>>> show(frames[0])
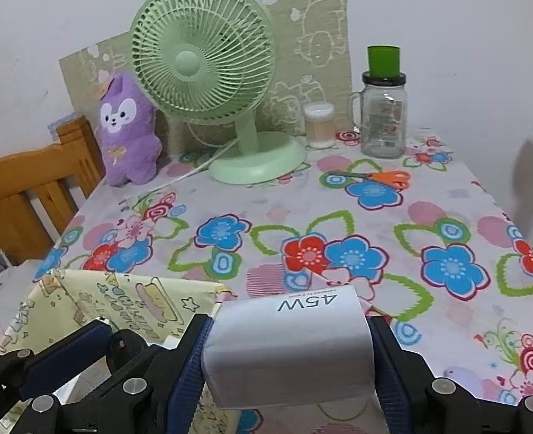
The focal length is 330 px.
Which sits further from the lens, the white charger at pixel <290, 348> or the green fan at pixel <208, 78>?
the green fan
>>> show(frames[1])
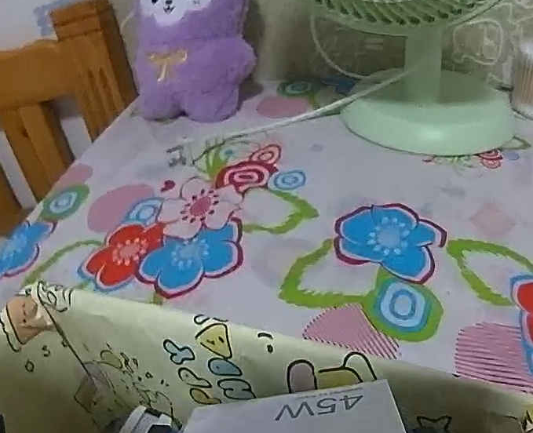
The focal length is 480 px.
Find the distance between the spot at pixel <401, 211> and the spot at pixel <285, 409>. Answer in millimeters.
252 mm
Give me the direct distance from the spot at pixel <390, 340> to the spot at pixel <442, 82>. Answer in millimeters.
327 mm
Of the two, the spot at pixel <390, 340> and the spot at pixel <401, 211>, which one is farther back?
the spot at pixel <401, 211>
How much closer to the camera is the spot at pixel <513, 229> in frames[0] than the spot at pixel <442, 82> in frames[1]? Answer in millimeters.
132 mm
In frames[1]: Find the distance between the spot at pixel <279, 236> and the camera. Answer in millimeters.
334 mm
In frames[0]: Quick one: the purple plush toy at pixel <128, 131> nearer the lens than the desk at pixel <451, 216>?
no
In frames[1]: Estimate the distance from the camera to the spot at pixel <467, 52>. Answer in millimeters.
504 mm
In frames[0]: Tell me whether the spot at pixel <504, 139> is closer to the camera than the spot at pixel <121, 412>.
no
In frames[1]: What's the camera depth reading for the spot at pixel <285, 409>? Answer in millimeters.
113 mm
